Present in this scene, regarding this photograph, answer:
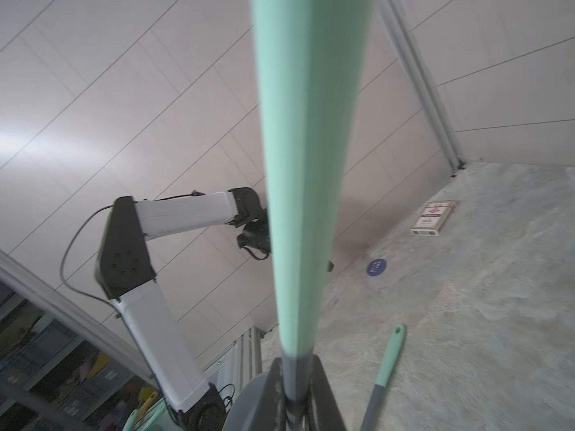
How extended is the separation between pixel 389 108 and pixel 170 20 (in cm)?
53.7

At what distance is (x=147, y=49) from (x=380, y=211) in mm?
676

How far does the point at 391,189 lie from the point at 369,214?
0.089m

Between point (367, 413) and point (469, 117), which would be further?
point (469, 117)

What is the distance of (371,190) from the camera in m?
0.680

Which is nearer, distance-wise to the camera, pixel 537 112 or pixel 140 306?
pixel 140 306

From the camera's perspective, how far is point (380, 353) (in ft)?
1.320

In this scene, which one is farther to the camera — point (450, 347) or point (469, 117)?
point (469, 117)

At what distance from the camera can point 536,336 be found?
0.282 m

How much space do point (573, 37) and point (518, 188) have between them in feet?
0.740

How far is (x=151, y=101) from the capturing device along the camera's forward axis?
57.5 centimetres

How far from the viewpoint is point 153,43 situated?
1.816 ft

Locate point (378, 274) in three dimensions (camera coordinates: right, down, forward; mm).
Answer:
(209, 129, 544)

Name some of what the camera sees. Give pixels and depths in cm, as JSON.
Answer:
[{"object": "desk", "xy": [519, 298], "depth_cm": 32.3}]

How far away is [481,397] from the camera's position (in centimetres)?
27.4

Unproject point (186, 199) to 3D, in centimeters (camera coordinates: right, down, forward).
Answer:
(-19.7, -2.7, 48.1)

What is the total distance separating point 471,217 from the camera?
0.485 m

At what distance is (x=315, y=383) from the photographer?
7.3 cm
